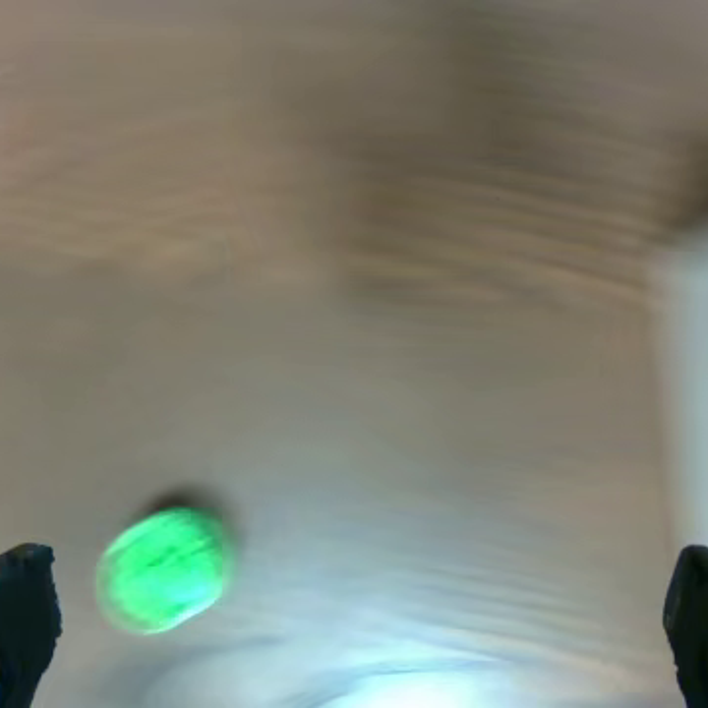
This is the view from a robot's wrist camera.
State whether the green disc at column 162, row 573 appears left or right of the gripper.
Left!

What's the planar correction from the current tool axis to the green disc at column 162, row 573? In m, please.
0.089 m left / 0.152 m down.

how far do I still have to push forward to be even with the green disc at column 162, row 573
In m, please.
Roughly 0.153 m.

